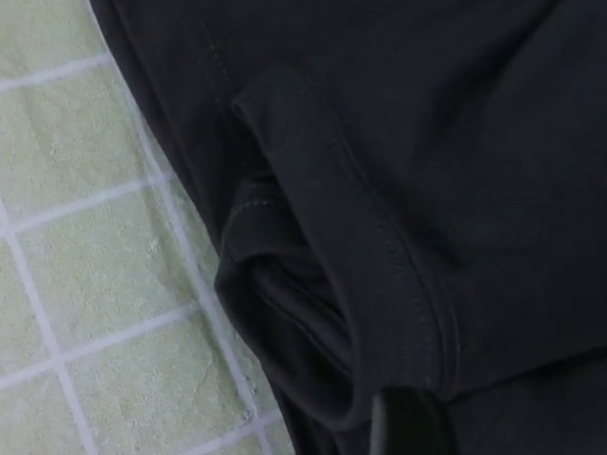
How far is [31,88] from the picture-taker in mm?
269

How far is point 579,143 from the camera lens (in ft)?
0.892

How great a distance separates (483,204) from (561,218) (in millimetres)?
21

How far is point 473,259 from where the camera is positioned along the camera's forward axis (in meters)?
0.240

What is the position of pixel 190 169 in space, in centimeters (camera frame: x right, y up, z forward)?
(-3.4, 1.7, 27.3)

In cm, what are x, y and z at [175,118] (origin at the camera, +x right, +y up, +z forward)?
(-3.8, 3.3, 27.4)

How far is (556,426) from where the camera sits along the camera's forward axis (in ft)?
0.885

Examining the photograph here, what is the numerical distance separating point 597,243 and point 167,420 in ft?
0.427

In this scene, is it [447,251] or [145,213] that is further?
[145,213]

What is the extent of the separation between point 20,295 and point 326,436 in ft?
0.325

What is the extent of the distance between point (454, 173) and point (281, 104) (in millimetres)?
53

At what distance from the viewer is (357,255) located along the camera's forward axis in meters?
0.234

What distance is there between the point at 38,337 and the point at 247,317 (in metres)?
0.061

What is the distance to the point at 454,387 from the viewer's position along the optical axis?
23.3 cm

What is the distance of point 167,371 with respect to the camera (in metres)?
0.271

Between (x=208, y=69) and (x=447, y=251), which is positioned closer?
(x=447, y=251)

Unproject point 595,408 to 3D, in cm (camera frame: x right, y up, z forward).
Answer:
(8.5, -5.3, 27.6)

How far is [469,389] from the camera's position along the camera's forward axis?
238 millimetres

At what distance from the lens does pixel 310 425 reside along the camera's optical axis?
10.89 inches

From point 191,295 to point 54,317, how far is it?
0.041 metres
